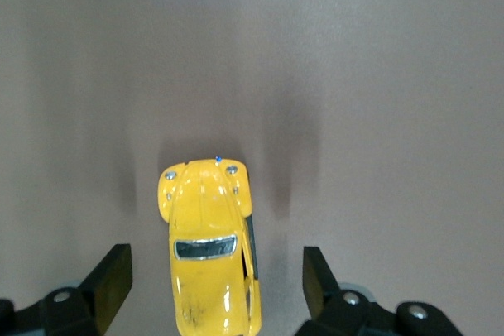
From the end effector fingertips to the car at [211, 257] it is 21 mm.
